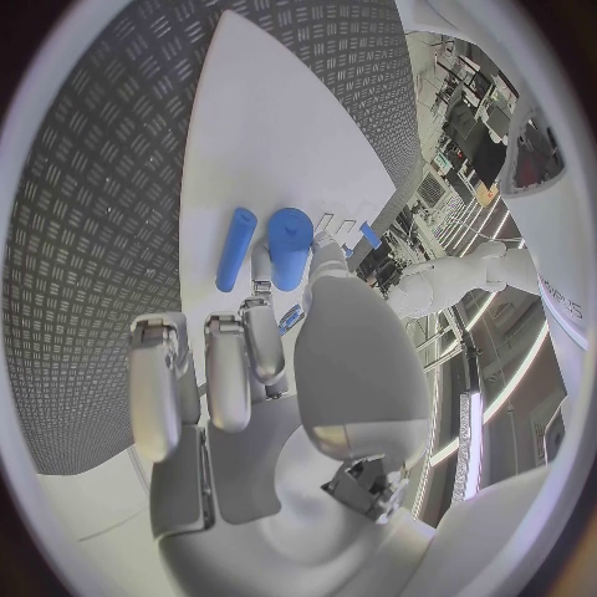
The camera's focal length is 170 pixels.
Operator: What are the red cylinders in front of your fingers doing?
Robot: They're blue, not red, and just lying there.
Operator: Based on this photo, what's the distance between the spot at (174, 287) and the spot at (295, 123), in mm? Roughly is fine. Reply in plain English.
Robot: The distance of the spot at (174, 287) from the spot at (295, 123) is about 116 mm.
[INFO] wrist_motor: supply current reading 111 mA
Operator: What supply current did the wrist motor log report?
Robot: 111 mA
Operator: How do the spot at (250, 128) and the thinner blue rod seen at (234, 249) compare, which is closer to the camera? Reply in plain English.
Robot: In this photo, of the spot at (250, 128) and the thinner blue rod seen at (234, 249), the one closer to the camera is the spot at (250, 128).
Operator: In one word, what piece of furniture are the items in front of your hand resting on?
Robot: Table
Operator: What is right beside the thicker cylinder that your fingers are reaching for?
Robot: A thinner blue rod.
Operator: How far does the thinner blue rod seen at (234, 249) sit from the spot at (281, 131), in mm? Roughly is fine. Reply in plain English.
Robot: As the crow flies, the spot at (281, 131) to the thinner blue rod seen at (234, 249) is 61 mm.
